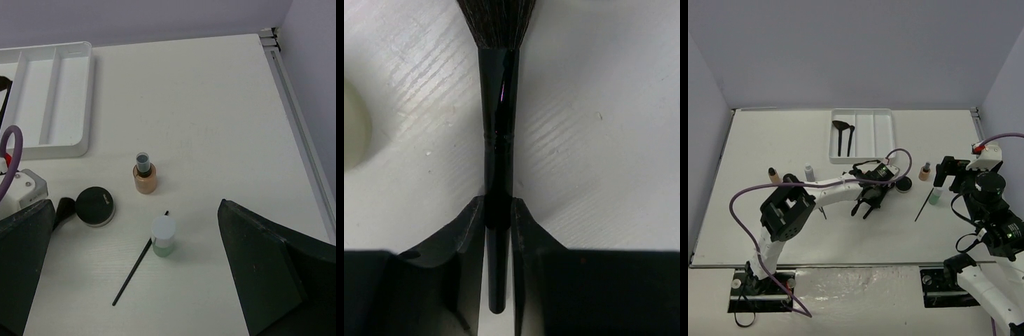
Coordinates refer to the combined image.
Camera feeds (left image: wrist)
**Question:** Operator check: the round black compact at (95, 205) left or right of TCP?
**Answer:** Left

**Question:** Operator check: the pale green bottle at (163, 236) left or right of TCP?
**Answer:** Right

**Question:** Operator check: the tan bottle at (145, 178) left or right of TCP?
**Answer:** Right

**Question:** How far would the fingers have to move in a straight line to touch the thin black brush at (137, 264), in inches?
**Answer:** Roughly 11.7 inches

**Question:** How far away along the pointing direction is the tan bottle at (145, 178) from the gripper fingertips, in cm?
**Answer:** Roughly 18.4 centimeters

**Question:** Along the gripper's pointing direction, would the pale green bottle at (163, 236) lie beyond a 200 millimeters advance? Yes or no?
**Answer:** No

